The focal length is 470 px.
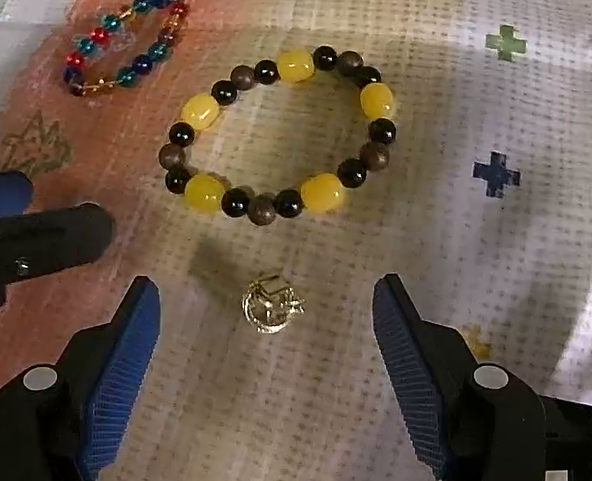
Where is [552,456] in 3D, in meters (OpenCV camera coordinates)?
(0.046, 0.040, 0.069)

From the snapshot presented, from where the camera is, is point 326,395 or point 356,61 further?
point 356,61

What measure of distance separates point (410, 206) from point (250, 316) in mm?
61

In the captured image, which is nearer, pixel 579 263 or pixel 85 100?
pixel 579 263

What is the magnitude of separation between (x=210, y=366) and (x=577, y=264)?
0.119m

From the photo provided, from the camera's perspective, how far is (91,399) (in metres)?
0.073

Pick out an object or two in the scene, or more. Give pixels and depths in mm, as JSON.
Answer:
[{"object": "gold charm", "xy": [267, 306], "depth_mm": 147}]

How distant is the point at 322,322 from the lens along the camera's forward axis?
142 mm

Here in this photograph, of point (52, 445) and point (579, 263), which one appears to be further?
point (579, 263)

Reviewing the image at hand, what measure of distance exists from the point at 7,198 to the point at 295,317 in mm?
118

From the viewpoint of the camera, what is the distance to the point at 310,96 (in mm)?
169

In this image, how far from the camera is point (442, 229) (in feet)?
0.469

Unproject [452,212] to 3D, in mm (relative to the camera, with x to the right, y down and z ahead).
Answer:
(50, -8, 144)

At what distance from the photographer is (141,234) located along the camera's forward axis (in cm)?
16.3

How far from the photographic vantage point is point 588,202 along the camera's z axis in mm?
133

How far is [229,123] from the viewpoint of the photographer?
0.564ft

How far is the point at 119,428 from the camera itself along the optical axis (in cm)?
8.2

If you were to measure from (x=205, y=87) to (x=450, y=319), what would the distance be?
12.8 cm
